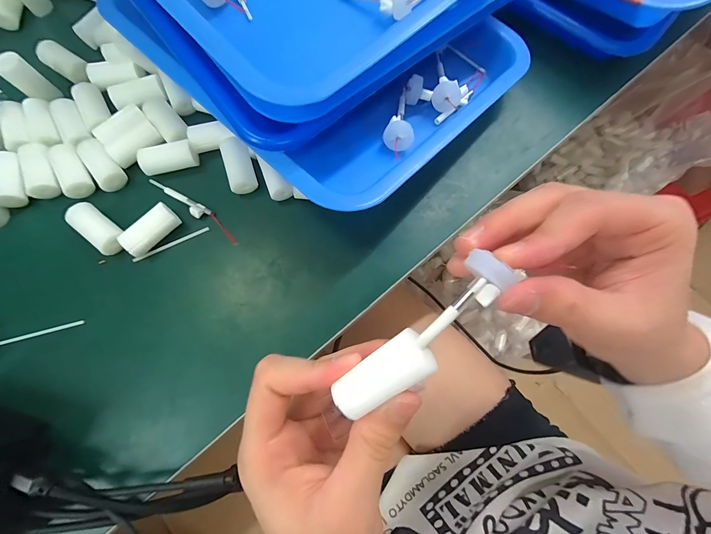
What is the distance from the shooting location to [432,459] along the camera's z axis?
34.7cm

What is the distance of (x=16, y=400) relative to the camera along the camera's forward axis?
0.237 metres

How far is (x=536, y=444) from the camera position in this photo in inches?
13.59

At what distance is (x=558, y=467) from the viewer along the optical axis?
1.044ft

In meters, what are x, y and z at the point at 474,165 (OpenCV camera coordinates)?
(0.095, -0.081, 0.267)

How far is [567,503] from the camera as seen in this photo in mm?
268

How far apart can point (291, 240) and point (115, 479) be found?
196 millimetres

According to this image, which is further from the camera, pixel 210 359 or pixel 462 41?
pixel 462 41

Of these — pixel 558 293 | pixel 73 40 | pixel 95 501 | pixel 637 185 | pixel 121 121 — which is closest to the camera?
pixel 558 293

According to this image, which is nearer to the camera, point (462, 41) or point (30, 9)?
point (462, 41)

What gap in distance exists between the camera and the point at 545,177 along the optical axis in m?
0.855

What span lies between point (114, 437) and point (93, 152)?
0.212 m

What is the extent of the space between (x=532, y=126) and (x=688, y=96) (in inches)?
25.52

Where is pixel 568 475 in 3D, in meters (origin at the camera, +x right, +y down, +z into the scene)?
(0.197, 0.192, 0.308)

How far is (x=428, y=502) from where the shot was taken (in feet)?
1.093

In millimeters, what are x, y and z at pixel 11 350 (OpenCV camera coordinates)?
(-246, 59, 238)

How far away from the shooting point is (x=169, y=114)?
27.2cm

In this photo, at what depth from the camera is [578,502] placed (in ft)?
0.871

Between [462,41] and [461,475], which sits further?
[461,475]

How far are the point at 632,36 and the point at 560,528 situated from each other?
0.387 metres

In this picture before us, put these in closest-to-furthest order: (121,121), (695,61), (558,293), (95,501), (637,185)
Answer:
(558,293), (95,501), (121,121), (695,61), (637,185)

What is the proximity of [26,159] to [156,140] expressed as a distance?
0.100m

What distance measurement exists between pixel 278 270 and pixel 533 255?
179mm
